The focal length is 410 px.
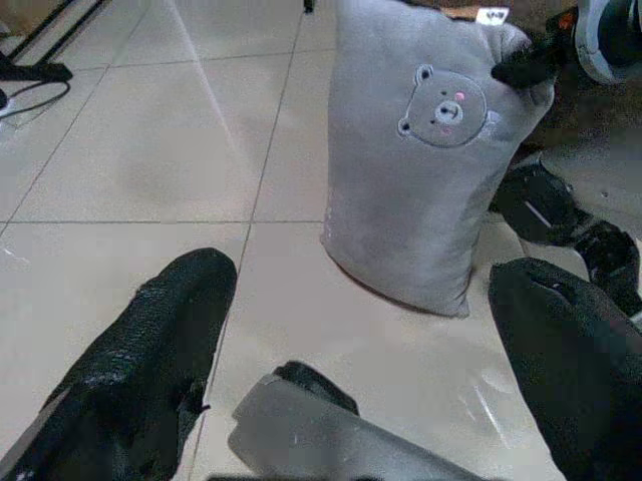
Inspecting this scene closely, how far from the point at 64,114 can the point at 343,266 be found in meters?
0.93

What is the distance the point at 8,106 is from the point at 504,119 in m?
1.28

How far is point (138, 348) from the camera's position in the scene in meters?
0.06

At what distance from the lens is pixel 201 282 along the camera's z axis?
78 millimetres

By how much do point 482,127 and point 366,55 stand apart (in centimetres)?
15.3

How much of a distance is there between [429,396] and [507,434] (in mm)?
107

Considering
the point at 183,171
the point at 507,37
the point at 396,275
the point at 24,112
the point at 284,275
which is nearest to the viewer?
the point at 507,37

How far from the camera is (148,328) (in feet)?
0.21

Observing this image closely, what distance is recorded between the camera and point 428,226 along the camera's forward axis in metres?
0.50

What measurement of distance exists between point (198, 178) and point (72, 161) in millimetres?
352

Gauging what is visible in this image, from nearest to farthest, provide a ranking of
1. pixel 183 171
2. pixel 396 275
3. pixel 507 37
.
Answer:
1. pixel 507 37
2. pixel 396 275
3. pixel 183 171

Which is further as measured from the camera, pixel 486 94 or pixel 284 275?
pixel 284 275

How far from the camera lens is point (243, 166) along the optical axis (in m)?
0.89

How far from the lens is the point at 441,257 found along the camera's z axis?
0.54 m

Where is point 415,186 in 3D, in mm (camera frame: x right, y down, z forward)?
(100, -59, 469)

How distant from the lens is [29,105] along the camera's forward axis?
115.2 centimetres

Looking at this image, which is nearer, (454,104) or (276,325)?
(454,104)

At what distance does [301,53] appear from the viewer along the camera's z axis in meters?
1.09

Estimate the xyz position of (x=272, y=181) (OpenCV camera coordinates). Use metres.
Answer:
(-0.115, -0.118, 0.856)

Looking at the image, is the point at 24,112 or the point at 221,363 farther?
the point at 24,112

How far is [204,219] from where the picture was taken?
82.8cm

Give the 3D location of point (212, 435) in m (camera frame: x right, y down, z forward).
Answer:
(-0.168, 0.286, 0.594)

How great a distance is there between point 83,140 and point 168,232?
16.76 inches
